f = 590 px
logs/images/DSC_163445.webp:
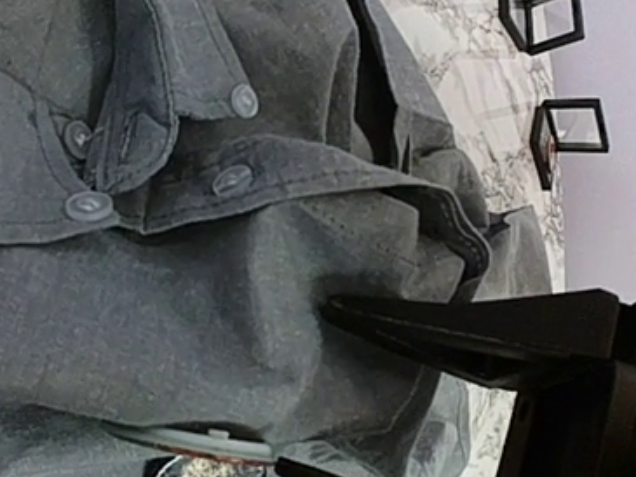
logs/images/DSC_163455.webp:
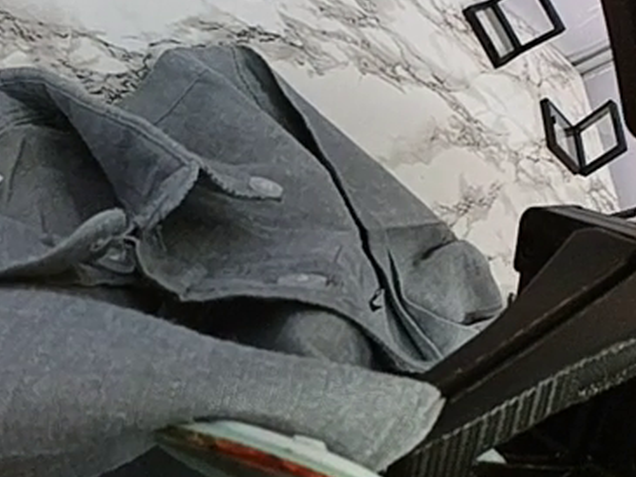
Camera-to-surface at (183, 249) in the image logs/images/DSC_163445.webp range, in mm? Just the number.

152

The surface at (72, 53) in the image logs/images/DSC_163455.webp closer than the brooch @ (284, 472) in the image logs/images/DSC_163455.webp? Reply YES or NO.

NO

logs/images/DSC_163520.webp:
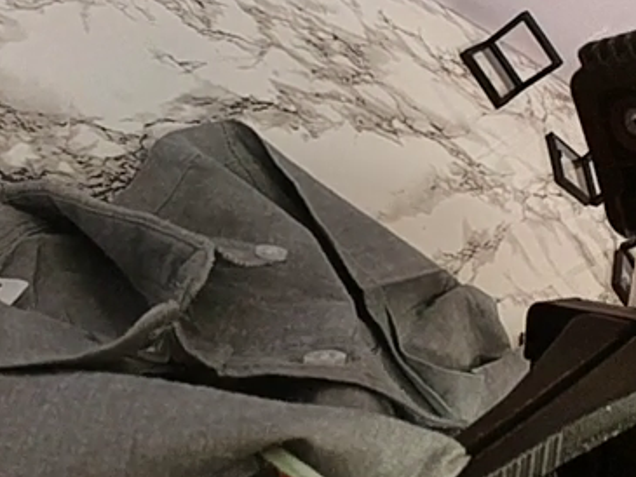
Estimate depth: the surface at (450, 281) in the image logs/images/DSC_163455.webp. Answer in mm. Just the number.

361

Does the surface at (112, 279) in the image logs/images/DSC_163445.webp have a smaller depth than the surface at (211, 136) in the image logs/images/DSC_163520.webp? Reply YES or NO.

YES

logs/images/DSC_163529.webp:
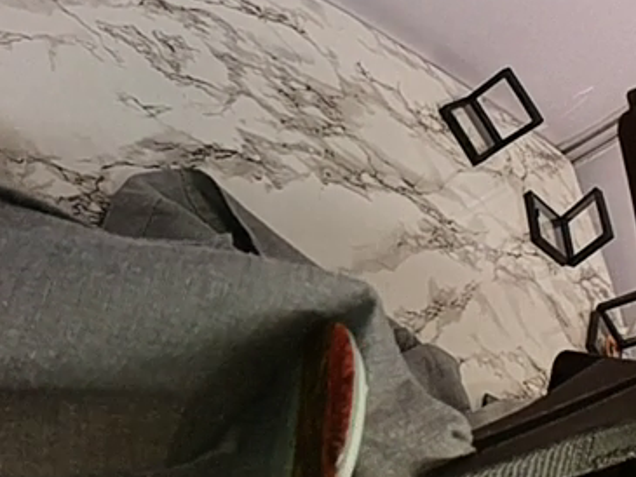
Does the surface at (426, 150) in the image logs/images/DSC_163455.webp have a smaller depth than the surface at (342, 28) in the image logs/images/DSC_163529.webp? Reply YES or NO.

YES

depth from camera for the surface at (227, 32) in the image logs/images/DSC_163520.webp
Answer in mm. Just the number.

369

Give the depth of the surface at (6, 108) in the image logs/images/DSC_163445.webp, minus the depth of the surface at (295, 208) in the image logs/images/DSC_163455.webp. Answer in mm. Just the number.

-118

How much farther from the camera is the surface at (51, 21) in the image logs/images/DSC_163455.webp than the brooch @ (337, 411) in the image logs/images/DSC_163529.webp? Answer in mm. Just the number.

135

